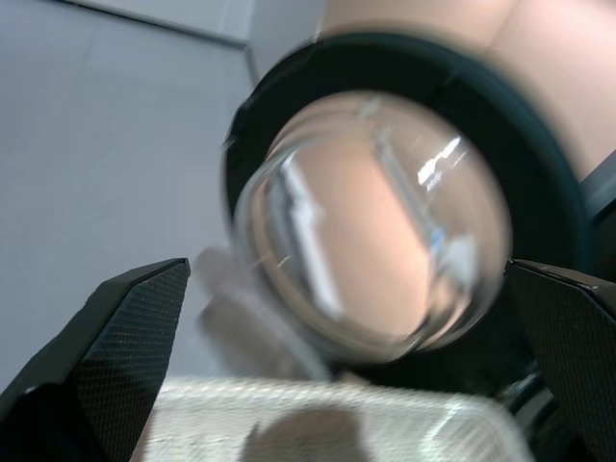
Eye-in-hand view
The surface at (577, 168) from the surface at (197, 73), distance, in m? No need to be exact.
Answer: 1.29 m
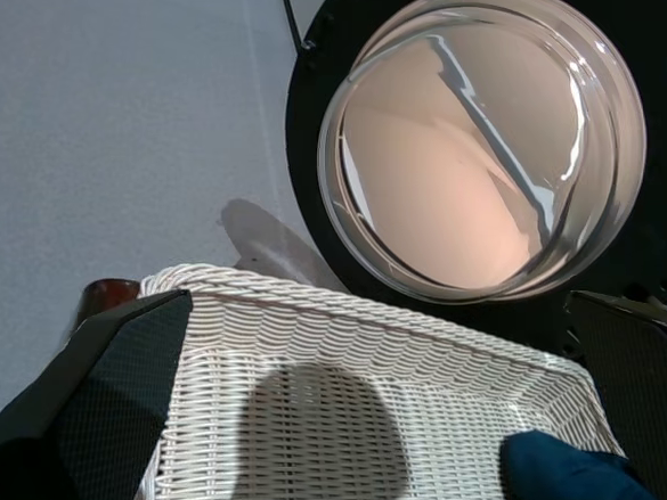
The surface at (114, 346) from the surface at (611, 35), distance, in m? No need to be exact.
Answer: 0.39 m
